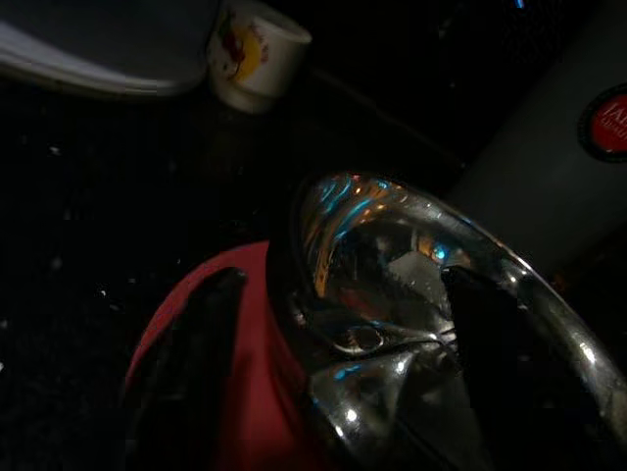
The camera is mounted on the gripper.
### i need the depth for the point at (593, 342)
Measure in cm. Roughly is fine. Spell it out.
Nineteen centimetres

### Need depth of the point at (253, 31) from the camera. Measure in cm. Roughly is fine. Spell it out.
Thirty-three centimetres

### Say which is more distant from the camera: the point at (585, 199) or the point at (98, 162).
The point at (585, 199)

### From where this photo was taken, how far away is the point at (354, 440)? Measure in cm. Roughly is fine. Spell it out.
Eight centimetres

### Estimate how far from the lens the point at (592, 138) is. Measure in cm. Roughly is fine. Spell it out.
Twenty-seven centimetres

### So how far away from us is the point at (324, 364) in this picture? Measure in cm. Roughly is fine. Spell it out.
Nine centimetres

